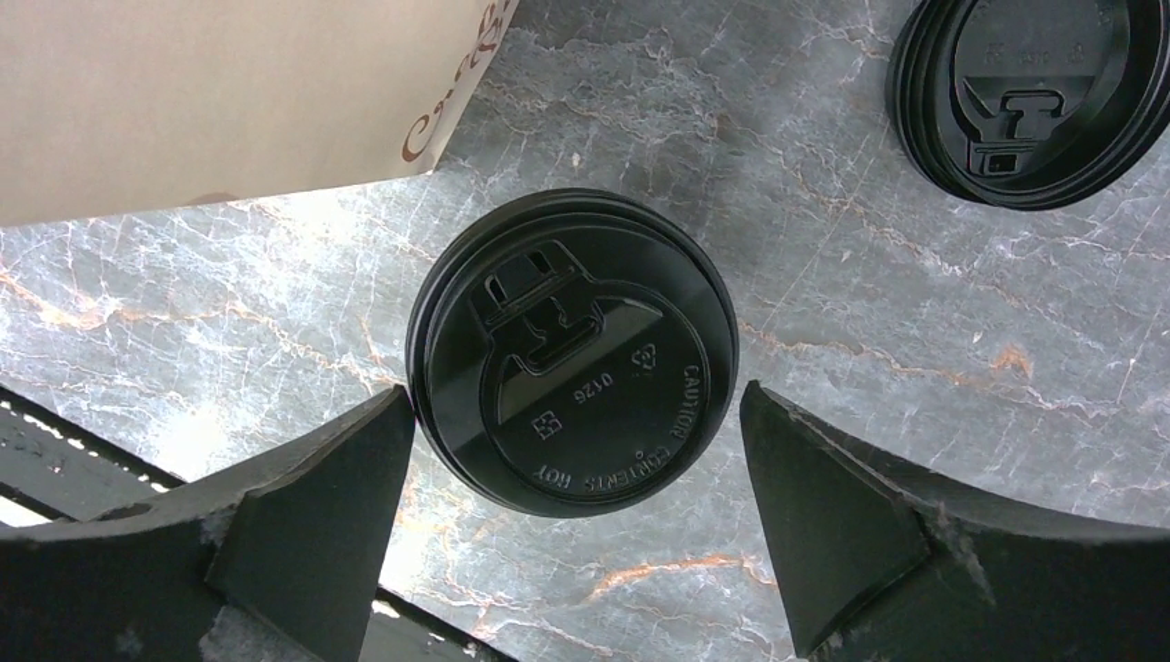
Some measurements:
- the black lid at (x=574, y=341) width estimate: 8.1 cm
